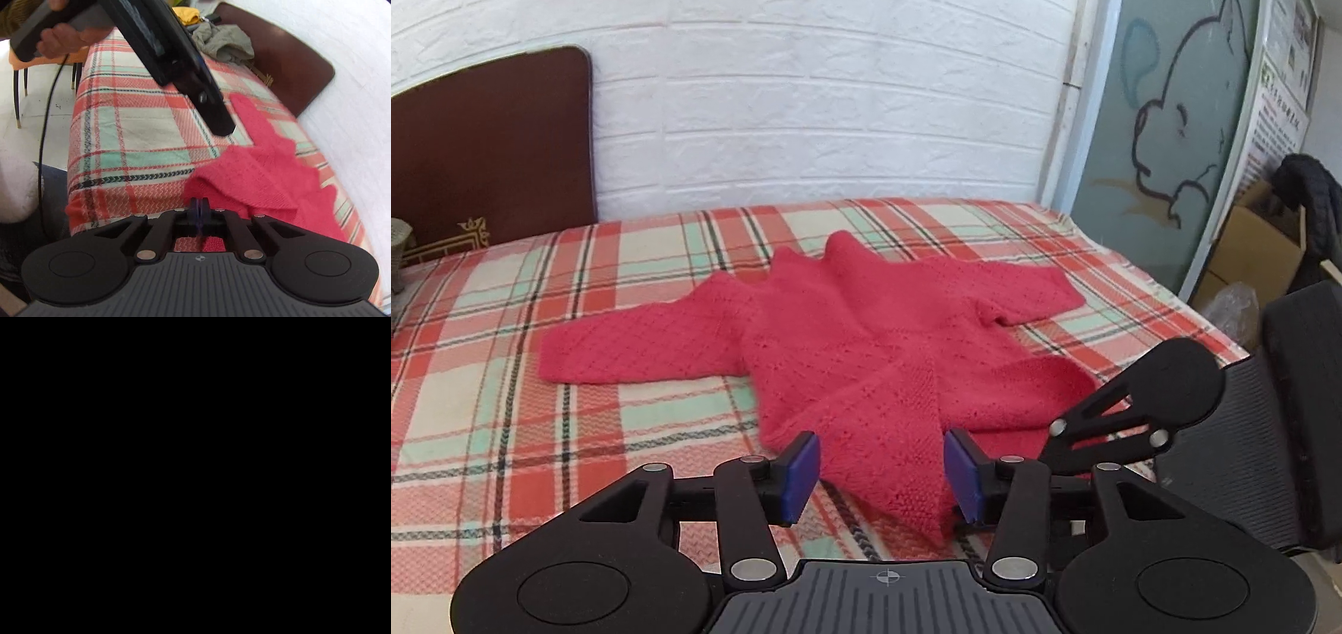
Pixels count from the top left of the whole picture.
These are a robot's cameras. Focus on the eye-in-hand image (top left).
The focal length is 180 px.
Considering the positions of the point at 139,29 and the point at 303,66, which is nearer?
the point at 139,29

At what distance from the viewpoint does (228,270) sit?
0.05 meters

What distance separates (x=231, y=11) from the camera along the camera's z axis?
768 millimetres

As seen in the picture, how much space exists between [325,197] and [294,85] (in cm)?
45.5

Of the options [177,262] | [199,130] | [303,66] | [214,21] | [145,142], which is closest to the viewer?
[177,262]

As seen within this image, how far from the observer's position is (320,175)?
38.3cm

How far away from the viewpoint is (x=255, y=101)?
47.2 centimetres

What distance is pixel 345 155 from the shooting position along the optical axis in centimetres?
45.5

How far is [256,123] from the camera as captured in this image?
365 millimetres

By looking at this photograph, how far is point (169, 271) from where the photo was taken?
0.05m

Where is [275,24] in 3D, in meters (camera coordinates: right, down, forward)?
(0.330, -0.588, 0.596)

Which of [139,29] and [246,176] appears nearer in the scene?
[139,29]

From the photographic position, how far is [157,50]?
0.07 meters

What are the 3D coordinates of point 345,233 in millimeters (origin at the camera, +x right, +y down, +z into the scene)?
(320, 169, 283)

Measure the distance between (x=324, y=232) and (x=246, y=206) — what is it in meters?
0.18

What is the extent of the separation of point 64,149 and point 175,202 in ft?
2.97

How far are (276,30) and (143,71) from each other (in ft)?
2.08

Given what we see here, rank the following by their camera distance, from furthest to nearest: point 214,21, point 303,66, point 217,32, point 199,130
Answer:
point 214,21, point 217,32, point 303,66, point 199,130

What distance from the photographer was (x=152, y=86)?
0.951 feet

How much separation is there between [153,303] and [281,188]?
0.22 metres

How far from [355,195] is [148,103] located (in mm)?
627

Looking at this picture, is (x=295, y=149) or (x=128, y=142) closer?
(x=128, y=142)

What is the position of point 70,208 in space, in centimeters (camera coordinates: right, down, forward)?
(-11.9, 4.6, 13.0)
